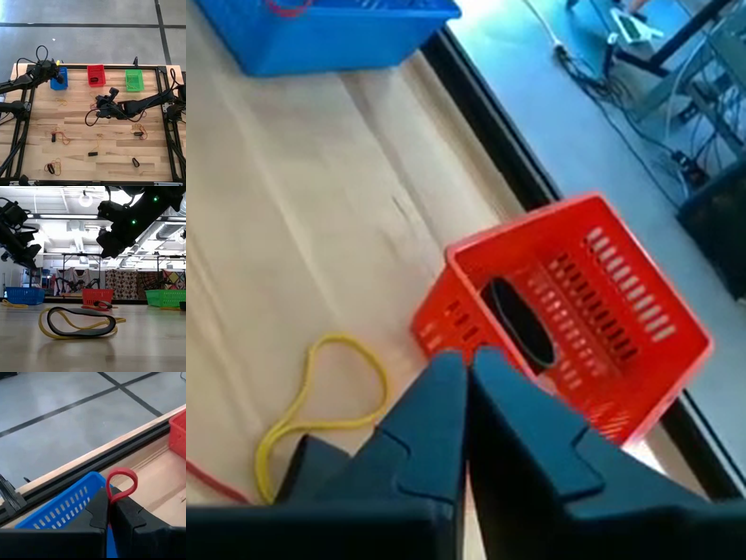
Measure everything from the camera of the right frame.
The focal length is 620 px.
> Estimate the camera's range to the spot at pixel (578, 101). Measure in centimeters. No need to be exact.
I'd estimate 287cm.
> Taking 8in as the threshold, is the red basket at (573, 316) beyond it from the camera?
yes
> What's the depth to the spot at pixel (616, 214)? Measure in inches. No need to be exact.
About 14in.
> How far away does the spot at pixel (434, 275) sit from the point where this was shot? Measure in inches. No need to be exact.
The camera is 13in from the spot at pixel (434, 275).
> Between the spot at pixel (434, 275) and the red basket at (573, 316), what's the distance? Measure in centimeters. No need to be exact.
approx 10cm
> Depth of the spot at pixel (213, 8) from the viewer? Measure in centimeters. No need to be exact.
Close to 32cm.
